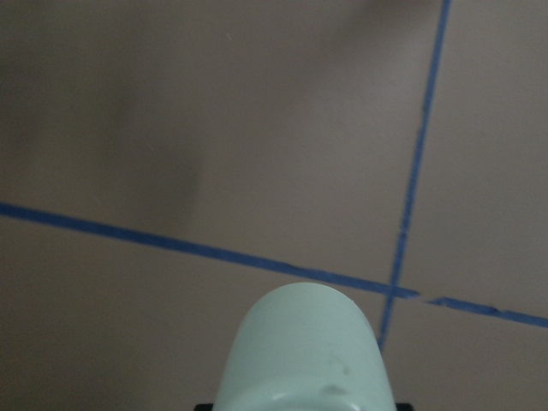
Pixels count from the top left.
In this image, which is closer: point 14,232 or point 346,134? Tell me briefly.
Point 14,232, by the look of it.

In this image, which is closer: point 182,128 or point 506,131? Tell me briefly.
Point 182,128, by the look of it.

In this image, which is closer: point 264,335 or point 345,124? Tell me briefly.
Point 264,335, by the look of it.

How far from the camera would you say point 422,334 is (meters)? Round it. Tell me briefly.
About 0.39 m.

